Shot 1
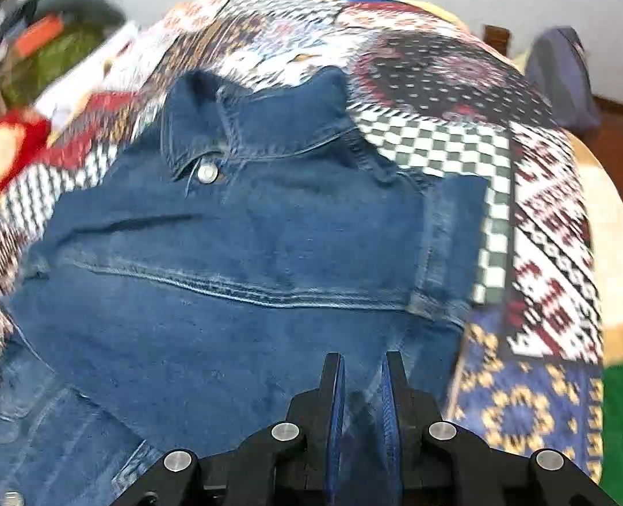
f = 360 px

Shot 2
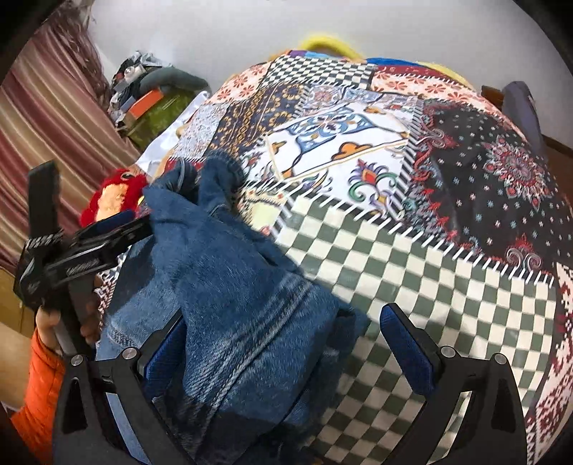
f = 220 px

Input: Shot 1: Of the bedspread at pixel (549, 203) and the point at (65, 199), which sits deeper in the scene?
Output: point at (65, 199)
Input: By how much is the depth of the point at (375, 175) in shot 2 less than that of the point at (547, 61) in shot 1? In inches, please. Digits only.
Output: 32.9
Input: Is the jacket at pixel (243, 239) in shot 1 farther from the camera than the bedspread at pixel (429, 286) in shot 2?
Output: yep
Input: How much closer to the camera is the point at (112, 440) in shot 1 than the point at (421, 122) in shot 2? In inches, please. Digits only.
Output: 1.6
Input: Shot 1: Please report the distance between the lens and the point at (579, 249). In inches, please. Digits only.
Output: 8.3
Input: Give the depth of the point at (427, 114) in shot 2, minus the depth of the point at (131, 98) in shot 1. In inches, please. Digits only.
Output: -12.2
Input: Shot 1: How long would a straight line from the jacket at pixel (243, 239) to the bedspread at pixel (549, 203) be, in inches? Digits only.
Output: 9.7
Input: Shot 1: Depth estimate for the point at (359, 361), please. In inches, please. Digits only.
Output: 7.1
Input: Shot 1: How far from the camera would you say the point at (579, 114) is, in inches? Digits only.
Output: 39.2
